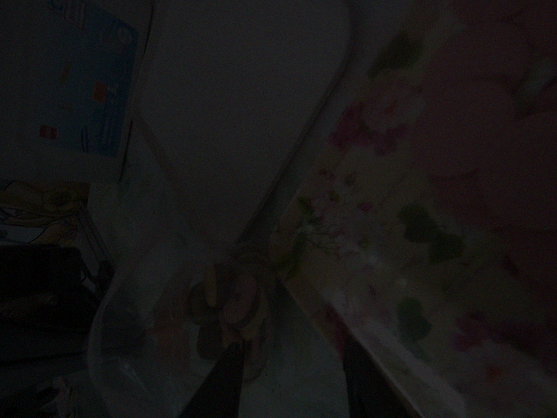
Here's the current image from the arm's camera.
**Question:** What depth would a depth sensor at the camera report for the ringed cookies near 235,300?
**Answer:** Estimated at 5.9 inches.

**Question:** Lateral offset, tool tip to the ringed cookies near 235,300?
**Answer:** Maybe 1.5 inches left.

